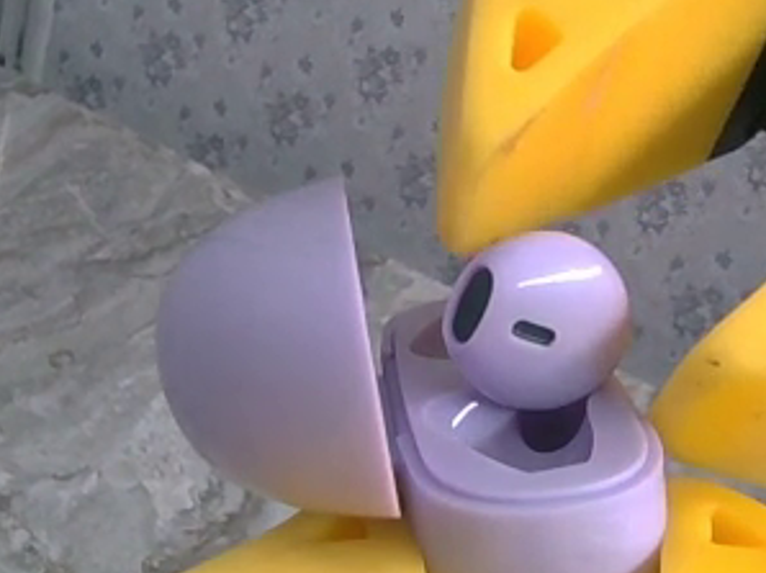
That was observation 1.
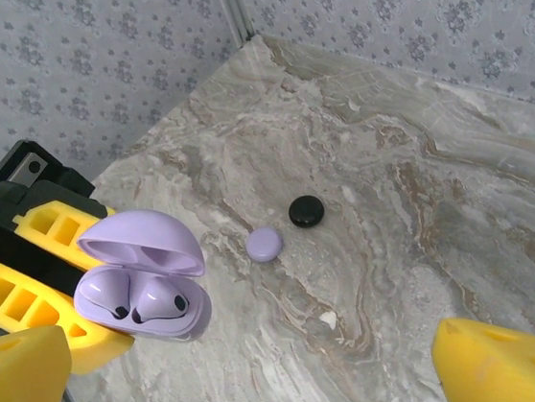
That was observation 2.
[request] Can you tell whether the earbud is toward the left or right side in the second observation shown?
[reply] Left.
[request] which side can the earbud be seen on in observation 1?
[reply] Right.
